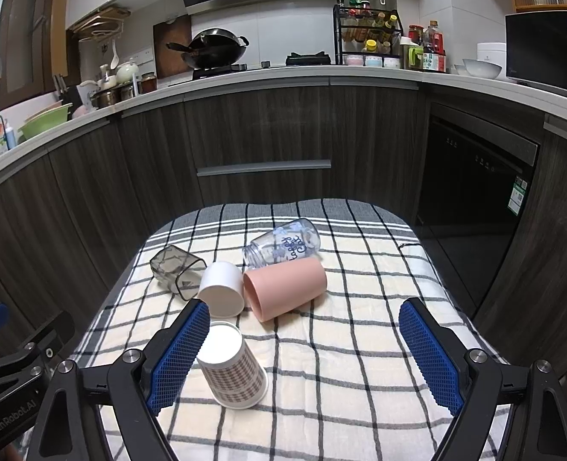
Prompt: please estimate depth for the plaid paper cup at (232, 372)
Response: ~221 millimetres

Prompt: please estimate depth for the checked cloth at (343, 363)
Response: ~292 millimetres

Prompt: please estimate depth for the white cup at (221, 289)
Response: ~345 millimetres

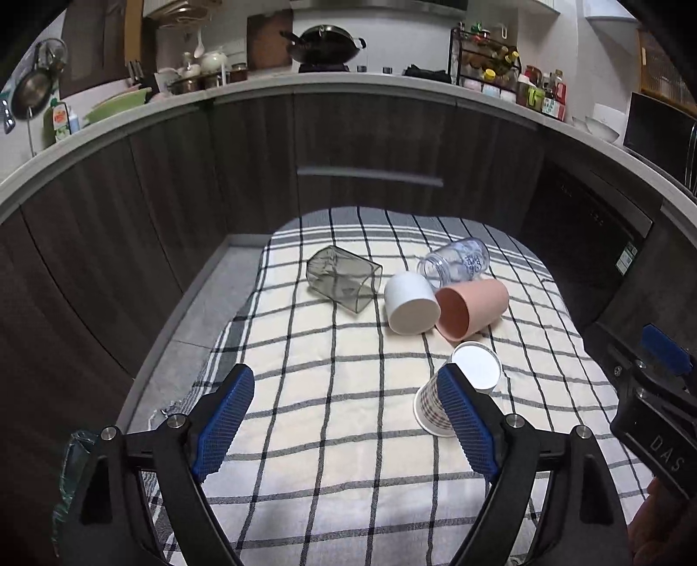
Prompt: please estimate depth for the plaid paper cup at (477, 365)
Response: ~212 millimetres

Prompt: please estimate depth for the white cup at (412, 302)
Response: ~312 millimetres

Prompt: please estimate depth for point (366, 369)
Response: ~312 millimetres

